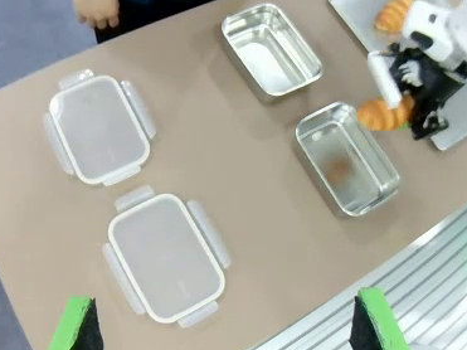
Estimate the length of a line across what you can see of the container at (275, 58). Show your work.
Physical size ~ 17.9 cm
Edges: (246, 10), (295, 90)
Apparent size = sqrt((295 - 246)**2 + (90 - 10)**2) = 94 px
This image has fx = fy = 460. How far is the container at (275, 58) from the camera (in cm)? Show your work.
Distance from the camera = focal length * physical size / apparent size = 460 * 17.9 / 94 = 87.6 cm
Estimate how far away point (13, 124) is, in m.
0.74
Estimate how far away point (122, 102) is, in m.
0.77
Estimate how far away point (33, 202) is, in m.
0.70
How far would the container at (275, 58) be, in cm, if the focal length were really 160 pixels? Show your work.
Distance from the camera = focal length * physical size / apparent size = 160 * 17.9 / 94 = 30.5 cm
